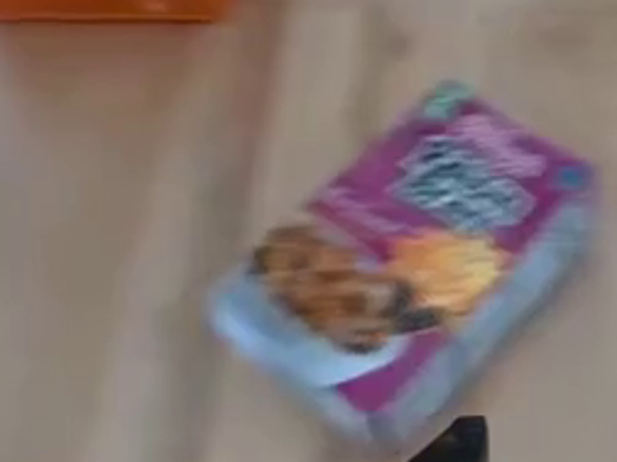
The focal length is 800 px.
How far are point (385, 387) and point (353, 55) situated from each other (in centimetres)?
19.3

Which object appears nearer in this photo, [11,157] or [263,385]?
[263,385]

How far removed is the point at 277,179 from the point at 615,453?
177 millimetres

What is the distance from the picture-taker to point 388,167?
0.28 meters

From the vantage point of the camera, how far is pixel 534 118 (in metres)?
0.33

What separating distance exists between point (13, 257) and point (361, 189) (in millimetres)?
155

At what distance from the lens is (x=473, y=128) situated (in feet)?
0.92

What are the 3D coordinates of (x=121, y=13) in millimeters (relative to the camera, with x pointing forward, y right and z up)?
(412, -84, 101)

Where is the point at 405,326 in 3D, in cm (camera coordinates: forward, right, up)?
(24.0, 2.9, -2.9)

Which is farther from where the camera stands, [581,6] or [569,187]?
[581,6]

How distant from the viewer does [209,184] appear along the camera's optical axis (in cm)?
35.1

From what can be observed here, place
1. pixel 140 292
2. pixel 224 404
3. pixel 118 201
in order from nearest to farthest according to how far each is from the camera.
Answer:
pixel 224 404
pixel 140 292
pixel 118 201

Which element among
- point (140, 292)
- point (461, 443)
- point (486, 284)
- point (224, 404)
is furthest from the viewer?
point (140, 292)

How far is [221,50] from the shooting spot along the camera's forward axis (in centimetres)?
39.9

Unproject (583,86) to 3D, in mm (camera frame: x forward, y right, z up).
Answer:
(334, 118, 63)

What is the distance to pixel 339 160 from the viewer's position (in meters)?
0.34

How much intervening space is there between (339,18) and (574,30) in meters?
0.11

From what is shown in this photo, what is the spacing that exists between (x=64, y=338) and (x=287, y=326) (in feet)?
0.36

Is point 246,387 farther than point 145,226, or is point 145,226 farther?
point 145,226

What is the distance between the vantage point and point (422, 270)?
25.1cm

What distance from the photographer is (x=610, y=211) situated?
29.4 cm

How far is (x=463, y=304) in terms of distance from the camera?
0.788ft

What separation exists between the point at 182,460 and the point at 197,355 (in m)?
0.04
